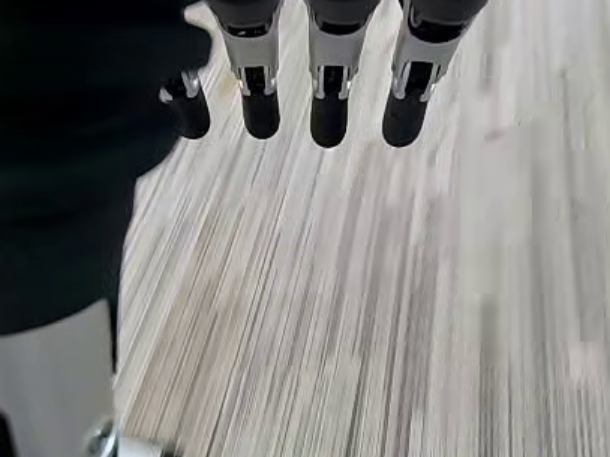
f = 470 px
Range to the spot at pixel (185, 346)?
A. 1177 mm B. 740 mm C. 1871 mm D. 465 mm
B
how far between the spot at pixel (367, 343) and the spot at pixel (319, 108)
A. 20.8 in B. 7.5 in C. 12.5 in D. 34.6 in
A
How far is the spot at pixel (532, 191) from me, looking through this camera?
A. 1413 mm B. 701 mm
B
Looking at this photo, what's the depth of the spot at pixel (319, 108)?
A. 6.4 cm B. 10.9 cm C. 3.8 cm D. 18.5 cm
D
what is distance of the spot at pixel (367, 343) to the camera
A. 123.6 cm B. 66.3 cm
B
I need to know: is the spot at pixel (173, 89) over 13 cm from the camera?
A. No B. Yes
B
